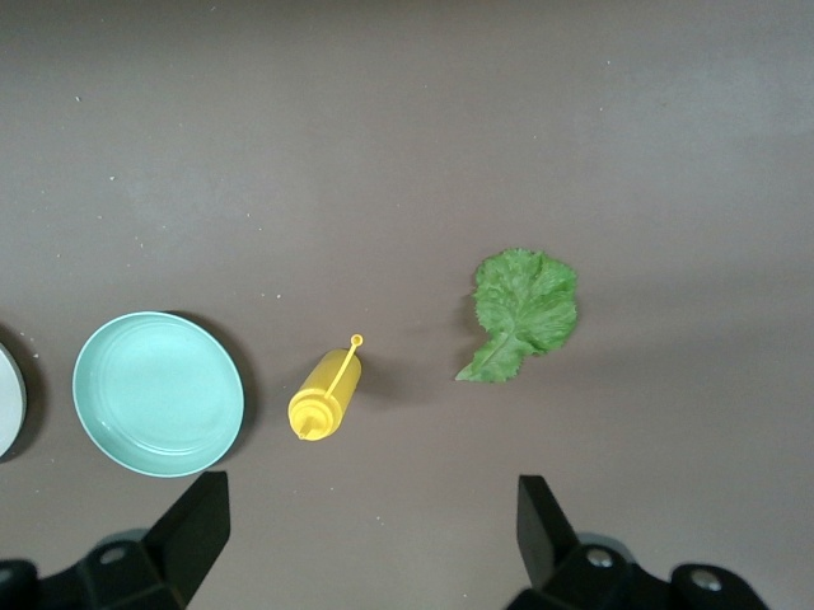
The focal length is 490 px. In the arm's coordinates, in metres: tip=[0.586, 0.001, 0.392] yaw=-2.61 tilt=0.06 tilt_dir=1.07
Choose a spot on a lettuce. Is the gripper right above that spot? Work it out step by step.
Lettuce: pixel (524, 313)
Where the gripper would land: (414, 309)
Error right in the image ≈ 0.121 m
Error up in the image ≈ -0.004 m
Image right, in the arm's axes = (cos(yaw), sin(yaw)) = (cos(-2.61), sin(-2.61)) = (-0.862, -0.507)
Image up, in the arm's axes = (-sin(yaw), cos(yaw)) = (0.507, -0.862)
Move = error right · image right + error up · image up = 0.121 · (-0.862, -0.507) + (-0.004) · (0.507, -0.862) = (-0.106, -0.058) m
Goal = tip + move = (0.586, 0.001) + (-0.106, -0.058) = (0.480, -0.057) m
Distance to move = √((-0.106)² + (-0.058)²) = 0.121 m
Lined up (within 0.02 m)? 0.121 ≥ 0.02, so no
